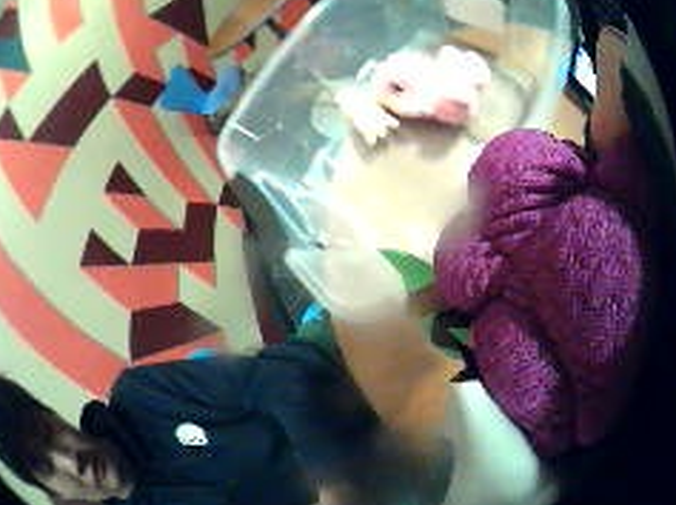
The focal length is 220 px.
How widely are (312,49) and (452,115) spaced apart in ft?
0.670

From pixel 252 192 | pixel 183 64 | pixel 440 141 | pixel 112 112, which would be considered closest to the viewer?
pixel 252 192

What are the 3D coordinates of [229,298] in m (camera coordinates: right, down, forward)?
(-0.681, 0.315, 1.318)

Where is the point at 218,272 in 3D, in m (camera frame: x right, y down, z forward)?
(-0.777, 0.154, 1.331)

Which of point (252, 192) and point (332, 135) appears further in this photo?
point (332, 135)

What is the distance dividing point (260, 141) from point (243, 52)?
2.212 meters

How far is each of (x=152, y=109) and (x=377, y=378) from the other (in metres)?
2.086

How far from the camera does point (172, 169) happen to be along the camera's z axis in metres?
1.232

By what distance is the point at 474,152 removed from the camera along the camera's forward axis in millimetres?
254

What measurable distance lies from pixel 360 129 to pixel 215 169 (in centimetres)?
178.6

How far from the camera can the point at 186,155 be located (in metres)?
1.368

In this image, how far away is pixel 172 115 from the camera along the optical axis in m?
1.268

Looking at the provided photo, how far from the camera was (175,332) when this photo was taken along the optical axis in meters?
0.894

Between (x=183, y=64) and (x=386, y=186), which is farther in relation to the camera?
(x=183, y=64)

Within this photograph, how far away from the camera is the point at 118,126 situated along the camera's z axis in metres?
0.834

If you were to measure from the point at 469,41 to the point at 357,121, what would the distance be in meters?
0.277

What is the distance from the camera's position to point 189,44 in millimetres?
1031

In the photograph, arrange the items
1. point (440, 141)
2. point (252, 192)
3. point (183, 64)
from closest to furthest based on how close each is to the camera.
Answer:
point (252, 192)
point (440, 141)
point (183, 64)

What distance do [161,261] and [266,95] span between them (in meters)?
1.196

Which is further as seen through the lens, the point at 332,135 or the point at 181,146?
the point at 181,146

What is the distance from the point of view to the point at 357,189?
335 millimetres

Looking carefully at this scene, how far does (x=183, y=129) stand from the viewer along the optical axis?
1.360 m

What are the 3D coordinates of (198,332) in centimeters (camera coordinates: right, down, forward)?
(-71.2, 45.4, 100.6)
